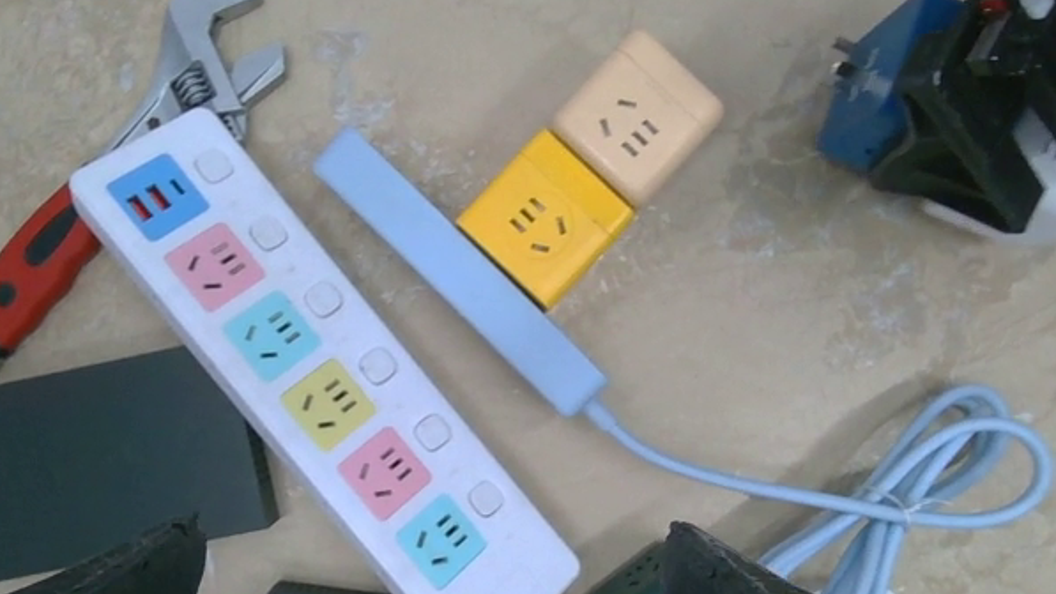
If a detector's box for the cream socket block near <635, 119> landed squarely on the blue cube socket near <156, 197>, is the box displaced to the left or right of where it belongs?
left

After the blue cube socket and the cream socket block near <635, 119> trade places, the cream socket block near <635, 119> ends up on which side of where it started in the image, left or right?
left

